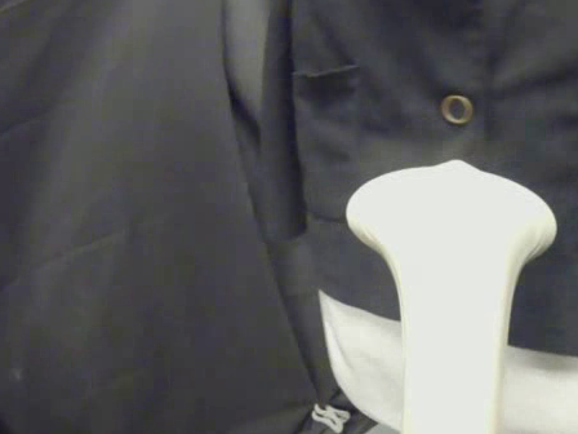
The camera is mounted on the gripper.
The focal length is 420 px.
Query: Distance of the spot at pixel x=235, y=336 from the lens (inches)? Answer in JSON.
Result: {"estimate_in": 40.2}
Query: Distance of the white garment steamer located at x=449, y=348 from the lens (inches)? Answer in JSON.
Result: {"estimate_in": 4.4}
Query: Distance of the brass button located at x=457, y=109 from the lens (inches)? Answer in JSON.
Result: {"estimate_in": 7.1}
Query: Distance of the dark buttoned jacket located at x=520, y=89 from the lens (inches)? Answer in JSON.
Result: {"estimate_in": 6.2}
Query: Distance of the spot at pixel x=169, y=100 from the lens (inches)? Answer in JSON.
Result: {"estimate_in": 34.3}
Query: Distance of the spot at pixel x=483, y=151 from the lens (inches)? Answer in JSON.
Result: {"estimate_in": 7.0}
